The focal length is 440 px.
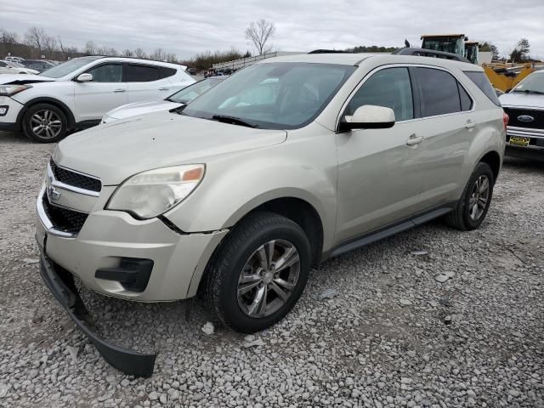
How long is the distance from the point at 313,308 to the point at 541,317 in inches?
61.8

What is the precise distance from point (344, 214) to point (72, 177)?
66.6 inches

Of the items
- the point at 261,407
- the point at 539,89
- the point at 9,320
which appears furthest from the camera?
the point at 539,89

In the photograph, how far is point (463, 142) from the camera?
3963mm

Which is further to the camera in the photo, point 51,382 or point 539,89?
point 539,89

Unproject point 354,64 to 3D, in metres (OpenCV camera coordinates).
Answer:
(0.60, -1.02, 3.23)

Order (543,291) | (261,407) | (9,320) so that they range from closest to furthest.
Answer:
(261,407)
(9,320)
(543,291)

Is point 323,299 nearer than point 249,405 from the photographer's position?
No

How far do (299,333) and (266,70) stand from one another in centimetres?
212

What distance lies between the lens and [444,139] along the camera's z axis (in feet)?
12.1

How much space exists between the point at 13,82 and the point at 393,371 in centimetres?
822

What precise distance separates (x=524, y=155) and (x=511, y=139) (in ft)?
1.13

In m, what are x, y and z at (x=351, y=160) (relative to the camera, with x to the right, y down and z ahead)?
(0.53, -0.29, 2.92)

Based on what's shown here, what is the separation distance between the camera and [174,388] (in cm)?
226

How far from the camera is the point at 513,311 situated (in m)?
3.10

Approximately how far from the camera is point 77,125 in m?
8.41

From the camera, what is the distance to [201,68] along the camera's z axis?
56312 millimetres

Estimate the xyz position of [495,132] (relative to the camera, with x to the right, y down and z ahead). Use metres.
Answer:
(2.25, -0.72, 4.41)

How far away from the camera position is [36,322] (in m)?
2.71

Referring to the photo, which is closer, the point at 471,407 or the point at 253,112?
the point at 471,407

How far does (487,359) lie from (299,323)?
112 centimetres

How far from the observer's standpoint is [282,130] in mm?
2762

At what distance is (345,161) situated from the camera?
2.88 meters
